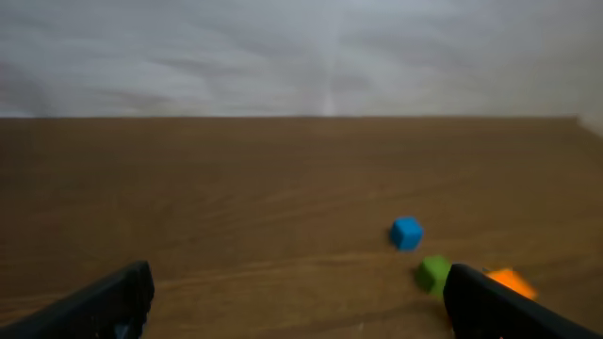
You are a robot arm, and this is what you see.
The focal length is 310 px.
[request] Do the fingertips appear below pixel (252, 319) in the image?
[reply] no
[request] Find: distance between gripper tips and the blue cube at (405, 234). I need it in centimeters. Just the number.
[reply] 29.1
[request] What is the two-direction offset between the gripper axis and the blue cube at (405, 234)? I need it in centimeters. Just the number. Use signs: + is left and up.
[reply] (-12.2, -15.0)
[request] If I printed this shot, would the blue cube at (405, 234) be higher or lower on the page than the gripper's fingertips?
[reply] higher
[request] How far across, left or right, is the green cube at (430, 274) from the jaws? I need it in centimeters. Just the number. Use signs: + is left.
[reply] -13.3
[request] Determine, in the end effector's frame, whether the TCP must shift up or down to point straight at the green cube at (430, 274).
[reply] down
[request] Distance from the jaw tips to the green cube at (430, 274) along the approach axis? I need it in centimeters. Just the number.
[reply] 16.4
